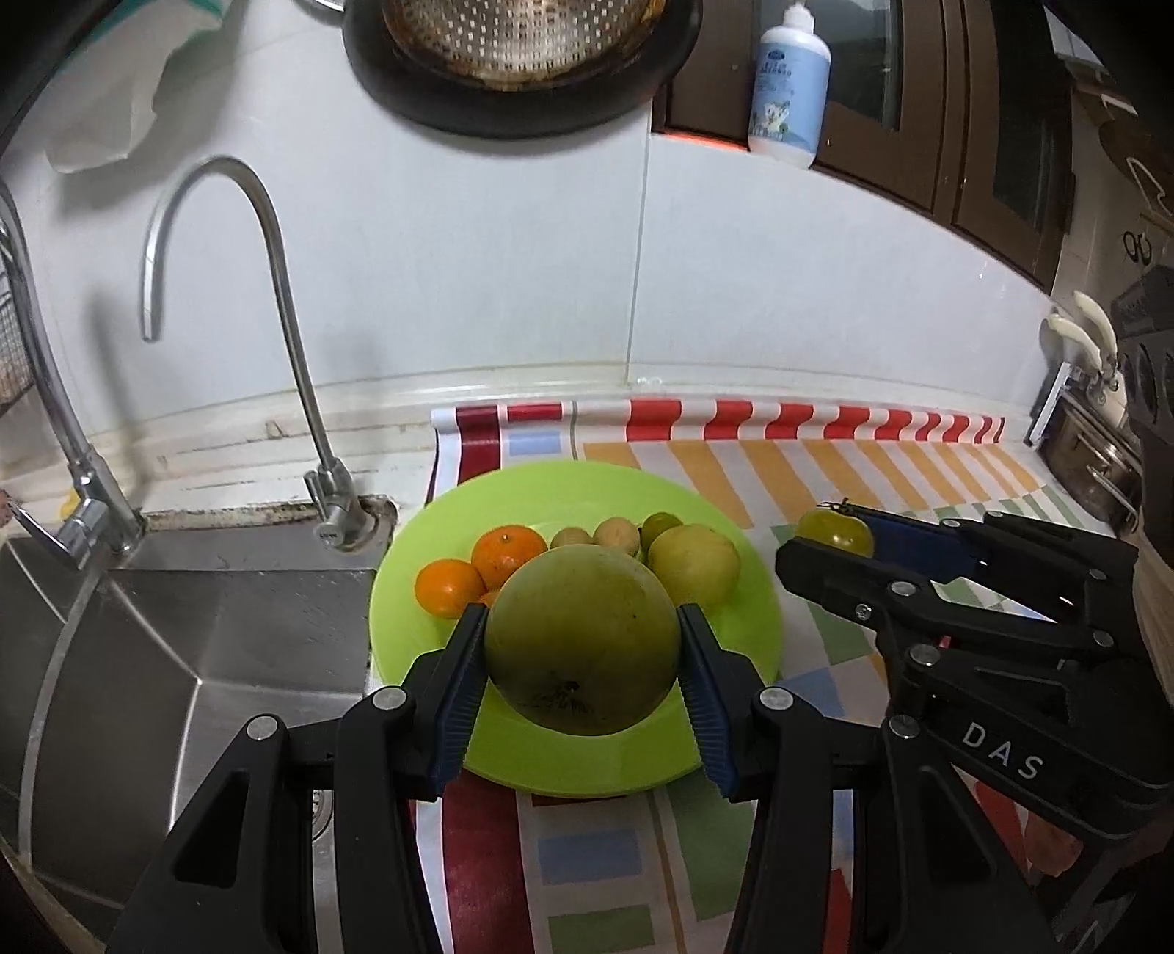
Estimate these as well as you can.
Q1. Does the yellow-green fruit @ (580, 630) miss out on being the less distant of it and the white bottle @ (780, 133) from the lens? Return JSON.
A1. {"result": "no"}

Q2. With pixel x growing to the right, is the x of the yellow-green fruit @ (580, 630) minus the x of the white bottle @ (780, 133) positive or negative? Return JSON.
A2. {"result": "negative"}

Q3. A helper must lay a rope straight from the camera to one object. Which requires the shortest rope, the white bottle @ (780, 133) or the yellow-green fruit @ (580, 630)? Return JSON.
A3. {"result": "the yellow-green fruit"}

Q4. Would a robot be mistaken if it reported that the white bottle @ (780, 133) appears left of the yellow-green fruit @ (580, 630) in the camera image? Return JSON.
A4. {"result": "yes"}

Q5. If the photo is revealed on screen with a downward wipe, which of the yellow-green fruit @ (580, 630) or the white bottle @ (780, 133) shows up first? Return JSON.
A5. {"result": "the white bottle"}

